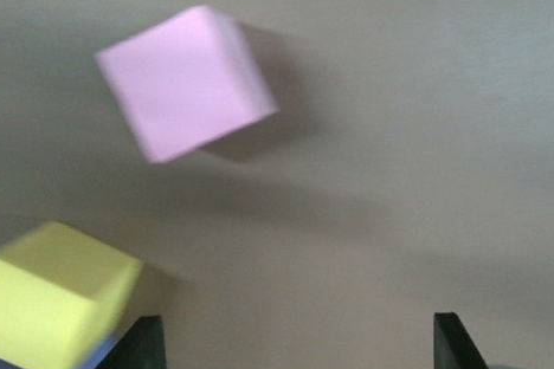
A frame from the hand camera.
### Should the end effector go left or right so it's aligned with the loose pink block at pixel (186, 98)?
left

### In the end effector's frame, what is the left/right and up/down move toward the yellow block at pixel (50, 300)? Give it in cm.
left 14.6 cm, then down 3.4 cm

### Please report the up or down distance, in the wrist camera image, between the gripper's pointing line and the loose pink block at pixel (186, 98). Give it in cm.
up 7.9 cm

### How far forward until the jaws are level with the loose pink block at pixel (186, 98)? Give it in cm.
approximately 7.8 cm

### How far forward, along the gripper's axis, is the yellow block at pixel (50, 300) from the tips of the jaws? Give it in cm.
approximately 8.9 cm

